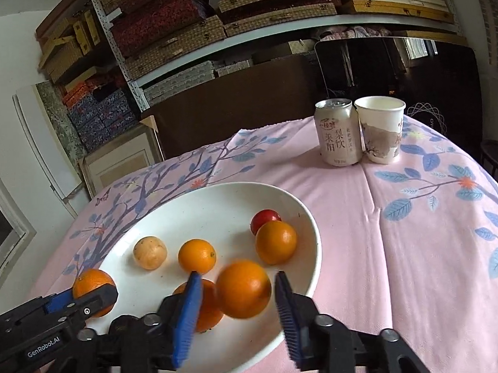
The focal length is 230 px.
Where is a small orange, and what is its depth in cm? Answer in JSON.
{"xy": [197, 255], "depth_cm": 20.9}
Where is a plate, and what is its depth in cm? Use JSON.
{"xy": [218, 214], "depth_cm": 29.2}
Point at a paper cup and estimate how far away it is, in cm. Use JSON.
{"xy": [380, 114], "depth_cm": 21.8}
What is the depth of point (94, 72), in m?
1.022
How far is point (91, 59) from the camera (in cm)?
94.7
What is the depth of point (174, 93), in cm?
101.9
